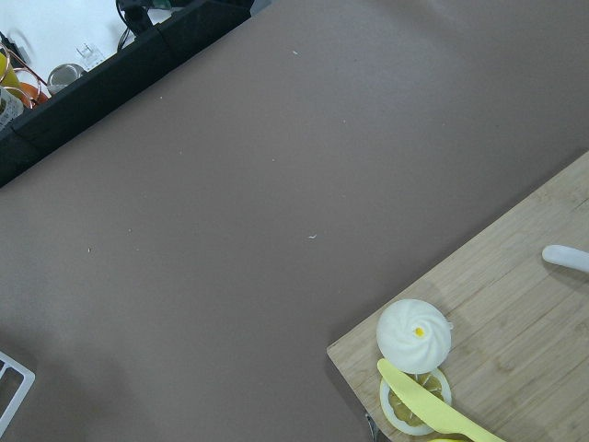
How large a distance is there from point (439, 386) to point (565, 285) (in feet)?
0.465

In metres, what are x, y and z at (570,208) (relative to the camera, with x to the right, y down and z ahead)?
(0.251, -0.014, 0.389)

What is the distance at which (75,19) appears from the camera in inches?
26.51

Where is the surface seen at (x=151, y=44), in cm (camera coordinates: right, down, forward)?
(-15.5, -19.3, 46.2)

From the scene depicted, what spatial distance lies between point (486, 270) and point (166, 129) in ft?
1.186

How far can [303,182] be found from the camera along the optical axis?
44.1 centimetres

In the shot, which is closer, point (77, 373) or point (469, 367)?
point (469, 367)

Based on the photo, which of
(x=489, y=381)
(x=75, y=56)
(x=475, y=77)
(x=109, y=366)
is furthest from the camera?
(x=75, y=56)

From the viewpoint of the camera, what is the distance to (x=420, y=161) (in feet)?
1.424

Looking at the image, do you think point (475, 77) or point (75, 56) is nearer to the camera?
point (475, 77)

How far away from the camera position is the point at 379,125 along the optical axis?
1.481ft

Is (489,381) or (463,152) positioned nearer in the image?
(489,381)

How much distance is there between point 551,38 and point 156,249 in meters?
0.476

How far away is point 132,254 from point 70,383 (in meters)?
0.133

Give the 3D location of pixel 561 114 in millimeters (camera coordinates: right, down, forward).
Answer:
(270, -110, 432)

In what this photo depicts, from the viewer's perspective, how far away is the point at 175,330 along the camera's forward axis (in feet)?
1.344

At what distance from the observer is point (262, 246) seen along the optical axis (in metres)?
0.425

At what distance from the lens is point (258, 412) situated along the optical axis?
37.8 centimetres

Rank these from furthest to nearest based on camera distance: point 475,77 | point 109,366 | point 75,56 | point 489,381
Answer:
point 75,56, point 475,77, point 109,366, point 489,381

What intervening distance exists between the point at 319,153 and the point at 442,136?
0.126 m

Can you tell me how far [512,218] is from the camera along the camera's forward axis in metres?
0.392

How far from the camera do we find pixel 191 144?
0.471 m

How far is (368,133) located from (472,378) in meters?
0.253
